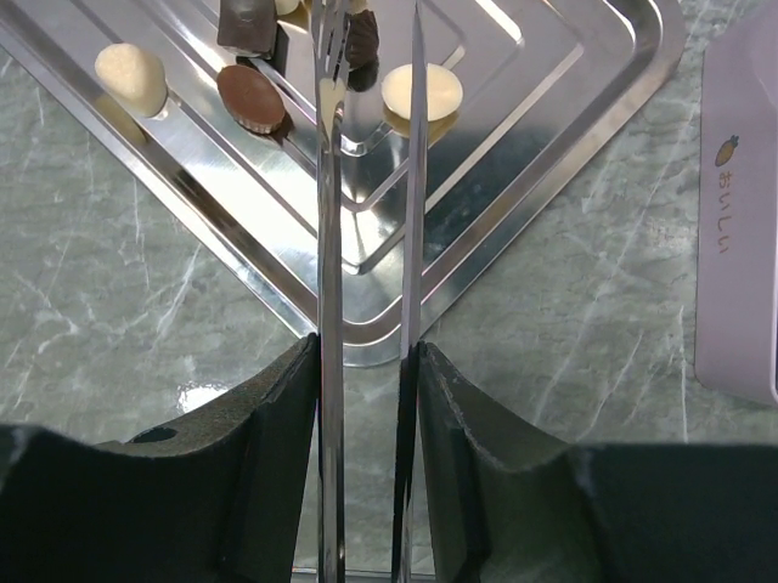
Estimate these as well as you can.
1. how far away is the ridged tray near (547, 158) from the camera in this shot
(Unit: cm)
24.7
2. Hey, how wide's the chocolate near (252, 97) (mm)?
25
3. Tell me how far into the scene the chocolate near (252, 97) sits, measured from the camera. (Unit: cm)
23.2
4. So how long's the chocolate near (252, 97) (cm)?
3.8
